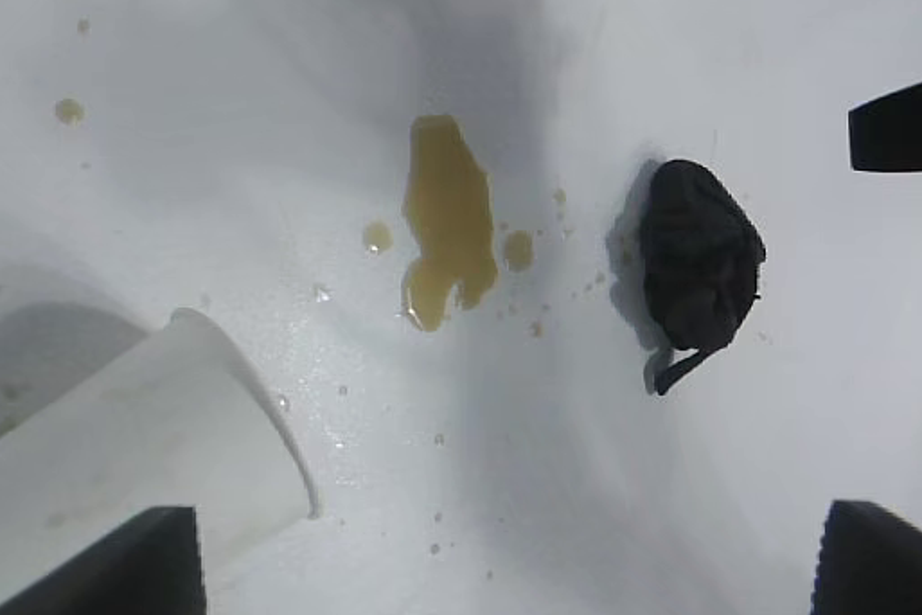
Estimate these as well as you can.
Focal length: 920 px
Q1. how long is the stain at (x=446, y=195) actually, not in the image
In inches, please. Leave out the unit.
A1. 2.8

